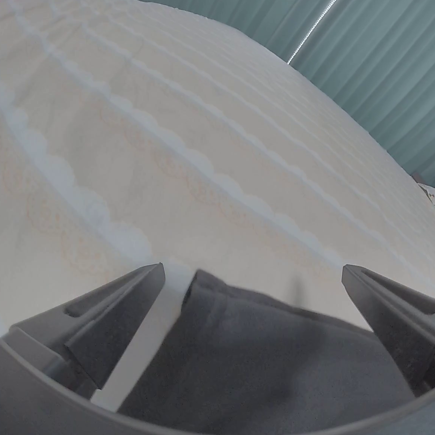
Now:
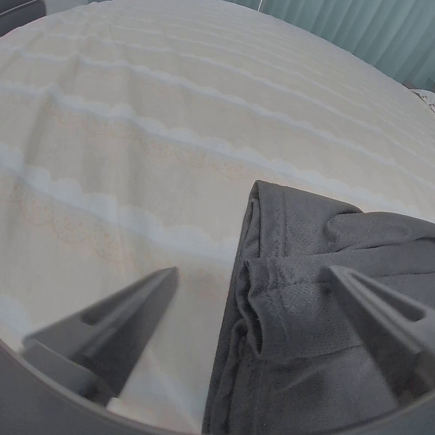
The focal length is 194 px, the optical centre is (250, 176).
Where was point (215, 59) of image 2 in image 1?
[167, 120]
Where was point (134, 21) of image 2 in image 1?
[118, 29]
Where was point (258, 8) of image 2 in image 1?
[289, 60]
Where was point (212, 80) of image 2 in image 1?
[118, 175]
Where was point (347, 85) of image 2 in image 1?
[363, 190]
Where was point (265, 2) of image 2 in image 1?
[298, 56]
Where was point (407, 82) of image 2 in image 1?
[416, 174]
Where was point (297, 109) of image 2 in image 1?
[265, 271]
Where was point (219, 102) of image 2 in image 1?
[94, 245]
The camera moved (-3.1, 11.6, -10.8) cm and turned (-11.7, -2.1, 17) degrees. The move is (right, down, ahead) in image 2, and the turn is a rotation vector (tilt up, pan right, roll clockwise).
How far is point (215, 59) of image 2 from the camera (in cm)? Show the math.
In image 1: (167, 120)
Lens distortion: too large to triangulate
Estimated depth ≈ 26.0 cm
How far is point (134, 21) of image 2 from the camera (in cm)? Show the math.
In image 1: (118, 29)
Lens distortion: too large to triangulate
Estimated depth ≈ 30.1 cm
